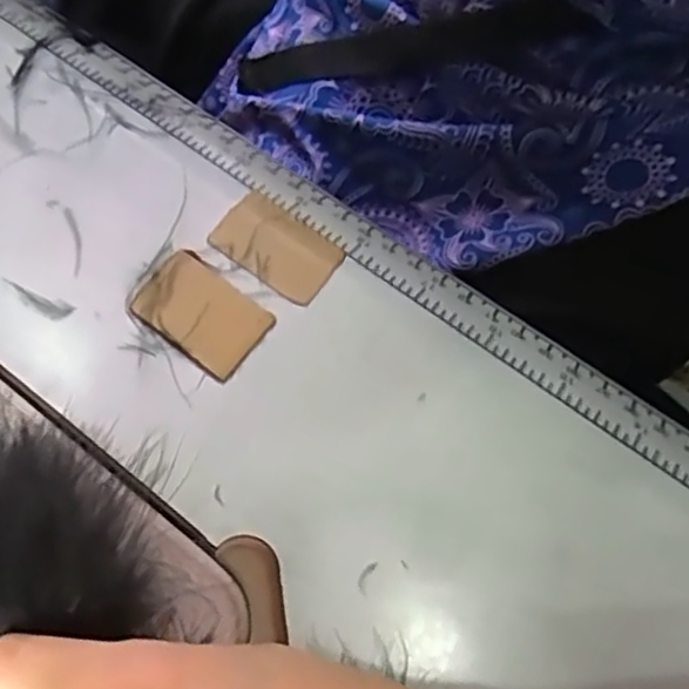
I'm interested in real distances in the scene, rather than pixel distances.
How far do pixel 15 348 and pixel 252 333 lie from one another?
73 mm

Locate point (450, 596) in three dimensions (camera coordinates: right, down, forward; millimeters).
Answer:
(28, 68, 209)

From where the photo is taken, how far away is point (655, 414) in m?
0.24

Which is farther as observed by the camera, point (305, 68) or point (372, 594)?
point (305, 68)

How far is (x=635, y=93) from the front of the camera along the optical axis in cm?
41.7

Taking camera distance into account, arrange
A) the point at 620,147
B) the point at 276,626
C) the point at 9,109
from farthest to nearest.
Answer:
1. the point at 620,147
2. the point at 9,109
3. the point at 276,626

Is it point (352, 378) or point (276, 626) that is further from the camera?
point (352, 378)

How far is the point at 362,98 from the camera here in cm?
47.5

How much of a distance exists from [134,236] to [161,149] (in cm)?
3.3

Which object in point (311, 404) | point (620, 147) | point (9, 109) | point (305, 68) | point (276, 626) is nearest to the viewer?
point (276, 626)

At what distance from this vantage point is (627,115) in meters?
0.41

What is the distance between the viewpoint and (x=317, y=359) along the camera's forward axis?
9.17 inches

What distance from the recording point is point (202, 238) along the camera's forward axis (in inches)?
9.52

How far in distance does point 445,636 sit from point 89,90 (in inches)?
8.15

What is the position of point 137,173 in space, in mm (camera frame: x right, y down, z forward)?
(-68, -57, 250)

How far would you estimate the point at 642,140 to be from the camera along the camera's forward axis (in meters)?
0.41

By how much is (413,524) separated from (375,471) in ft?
0.06

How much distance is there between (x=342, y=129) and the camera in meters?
0.47

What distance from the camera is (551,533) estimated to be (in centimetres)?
21.4

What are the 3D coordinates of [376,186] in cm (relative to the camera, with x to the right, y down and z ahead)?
(1.9, -9.7, 47.0)

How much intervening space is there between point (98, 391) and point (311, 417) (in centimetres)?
6.5

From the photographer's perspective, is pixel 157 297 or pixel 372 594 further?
pixel 157 297

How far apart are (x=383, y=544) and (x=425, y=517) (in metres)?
0.01
